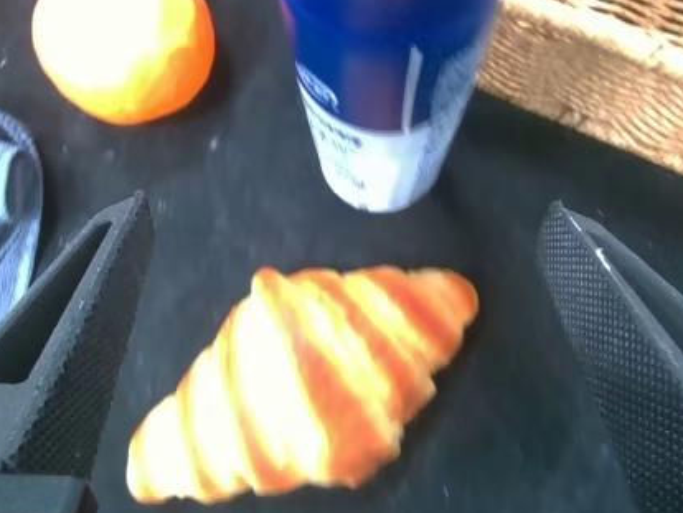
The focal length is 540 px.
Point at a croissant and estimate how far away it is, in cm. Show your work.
Pixel: (302, 390)
Edge pixels: (300, 272), (304, 483)
Size in pixels = √((304 - 300)² + (483 - 272)²) = 211 px
Actual size ≈ 7.6 cm
Depth = focal length · actual size / size in pixels = 540 · 7.6 / 211 = 19.5 cm
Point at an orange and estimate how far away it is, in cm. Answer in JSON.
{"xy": [122, 23], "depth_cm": 20.9}
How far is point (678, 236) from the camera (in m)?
0.22
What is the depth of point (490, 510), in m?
0.21
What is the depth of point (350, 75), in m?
0.11
